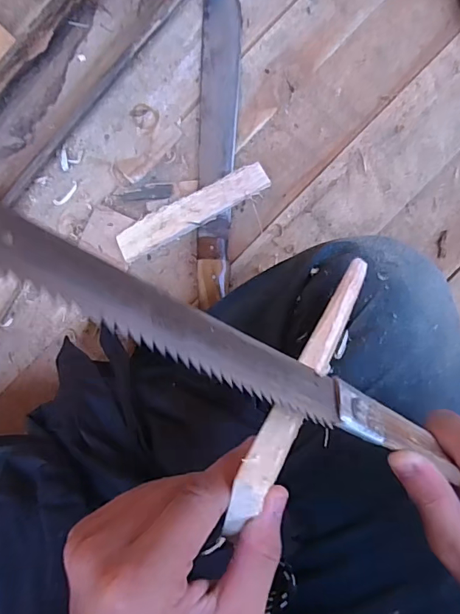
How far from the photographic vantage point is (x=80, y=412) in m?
0.368

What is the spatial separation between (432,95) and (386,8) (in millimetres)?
115

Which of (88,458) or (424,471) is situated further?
(88,458)

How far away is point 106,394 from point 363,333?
21.0cm

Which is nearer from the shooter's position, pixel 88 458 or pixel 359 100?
pixel 88 458

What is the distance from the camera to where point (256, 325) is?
0.346m

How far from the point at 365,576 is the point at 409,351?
167mm

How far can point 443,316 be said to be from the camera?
0.318 m

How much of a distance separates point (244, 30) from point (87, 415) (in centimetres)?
45.4

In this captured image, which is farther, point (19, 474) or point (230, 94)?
point (230, 94)

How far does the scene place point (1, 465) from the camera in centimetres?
34.8

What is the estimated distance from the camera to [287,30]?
1.762ft

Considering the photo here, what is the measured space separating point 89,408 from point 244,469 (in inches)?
8.82

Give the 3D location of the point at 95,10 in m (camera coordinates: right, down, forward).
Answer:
(-0.146, -0.323, 0.519)

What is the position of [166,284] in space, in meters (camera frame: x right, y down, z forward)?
(-0.072, -0.025, 0.526)

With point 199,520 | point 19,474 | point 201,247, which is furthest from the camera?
point 201,247

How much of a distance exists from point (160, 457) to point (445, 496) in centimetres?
19.2

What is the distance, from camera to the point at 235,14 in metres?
0.537

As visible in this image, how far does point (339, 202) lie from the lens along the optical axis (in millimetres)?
517

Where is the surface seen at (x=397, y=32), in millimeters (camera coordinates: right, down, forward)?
(190, -309, 535)

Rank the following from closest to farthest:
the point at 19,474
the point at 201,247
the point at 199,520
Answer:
the point at 199,520, the point at 19,474, the point at 201,247

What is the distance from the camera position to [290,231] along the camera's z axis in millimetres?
518

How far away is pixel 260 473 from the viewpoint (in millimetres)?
180
